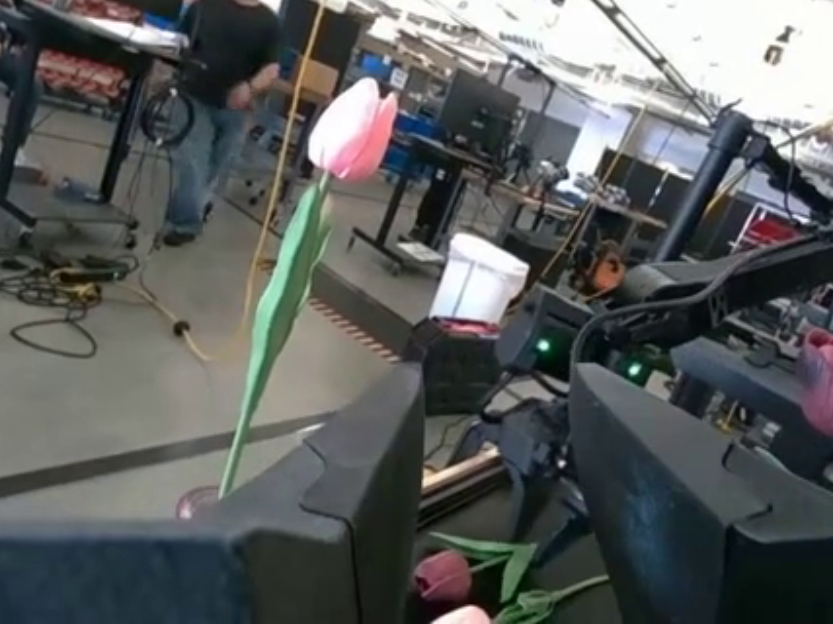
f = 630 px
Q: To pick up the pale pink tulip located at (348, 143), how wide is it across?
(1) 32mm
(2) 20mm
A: 1
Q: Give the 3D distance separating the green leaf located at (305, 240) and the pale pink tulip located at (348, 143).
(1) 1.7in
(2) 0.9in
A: 1
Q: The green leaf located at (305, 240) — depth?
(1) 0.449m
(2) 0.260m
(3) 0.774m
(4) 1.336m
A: 2
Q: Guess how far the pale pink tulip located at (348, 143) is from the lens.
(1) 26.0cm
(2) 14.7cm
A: 1
